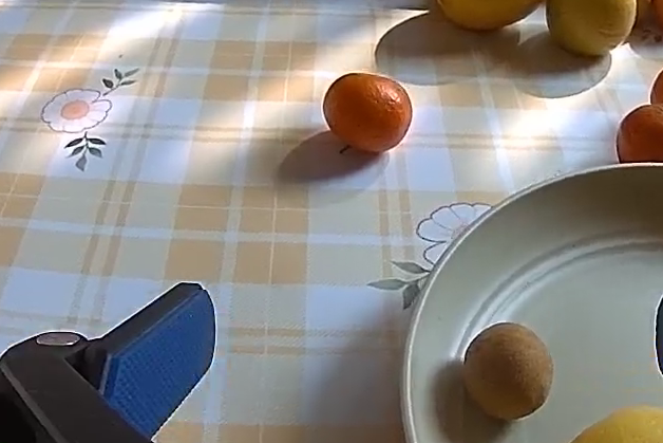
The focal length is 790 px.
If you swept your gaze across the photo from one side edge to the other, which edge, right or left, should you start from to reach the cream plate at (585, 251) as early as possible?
right
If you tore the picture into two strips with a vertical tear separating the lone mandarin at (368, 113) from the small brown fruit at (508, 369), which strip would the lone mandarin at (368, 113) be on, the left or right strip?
left
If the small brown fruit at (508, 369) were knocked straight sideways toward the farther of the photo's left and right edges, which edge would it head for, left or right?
left
